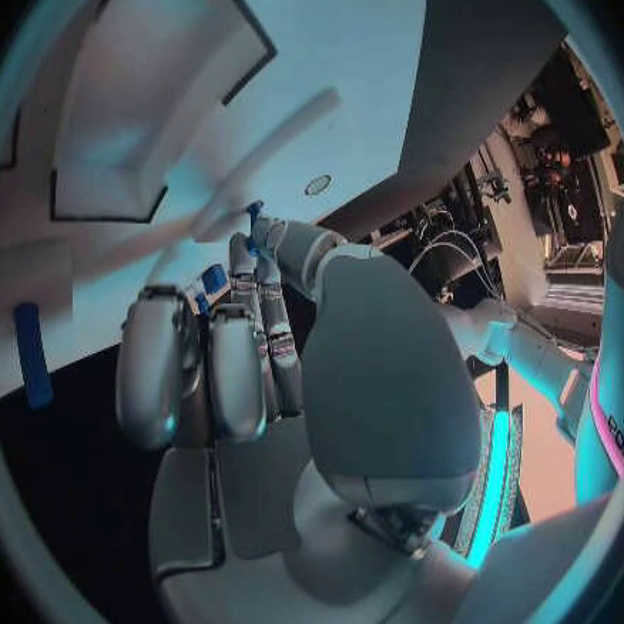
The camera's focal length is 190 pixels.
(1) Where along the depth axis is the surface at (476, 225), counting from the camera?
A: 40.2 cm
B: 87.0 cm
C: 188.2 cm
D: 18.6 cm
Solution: A: 40.2 cm
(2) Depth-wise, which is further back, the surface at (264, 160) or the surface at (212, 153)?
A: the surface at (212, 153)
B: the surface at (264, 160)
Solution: B: the surface at (264, 160)
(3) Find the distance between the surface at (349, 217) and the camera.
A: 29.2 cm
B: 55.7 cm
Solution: A: 29.2 cm
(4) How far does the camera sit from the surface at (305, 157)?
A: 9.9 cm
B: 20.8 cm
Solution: A: 9.9 cm
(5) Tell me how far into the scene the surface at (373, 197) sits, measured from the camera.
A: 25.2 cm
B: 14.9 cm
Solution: A: 25.2 cm
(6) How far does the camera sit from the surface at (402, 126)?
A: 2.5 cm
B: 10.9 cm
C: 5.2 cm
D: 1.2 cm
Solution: B: 10.9 cm
